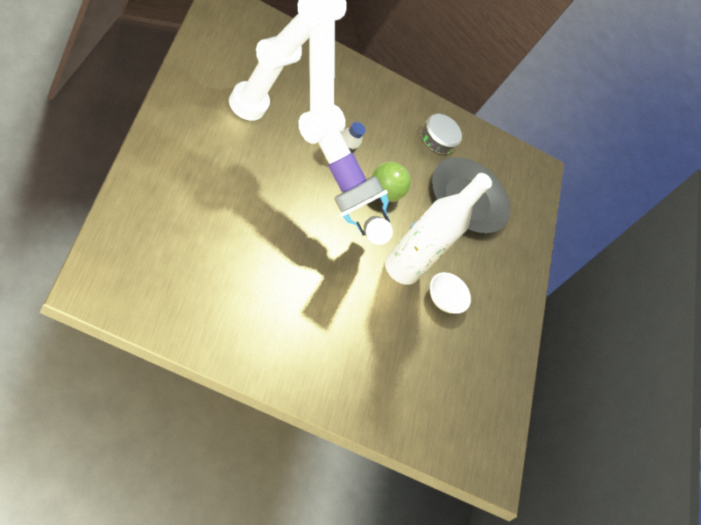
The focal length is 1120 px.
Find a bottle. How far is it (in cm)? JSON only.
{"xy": [378, 229], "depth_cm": 196.3}
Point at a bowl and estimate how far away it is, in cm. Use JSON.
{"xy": [449, 293], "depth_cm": 215.9}
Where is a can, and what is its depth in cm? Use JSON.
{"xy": [441, 133], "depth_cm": 233.5}
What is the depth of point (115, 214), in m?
1.917
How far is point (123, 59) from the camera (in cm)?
298.9
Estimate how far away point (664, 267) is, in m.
2.405
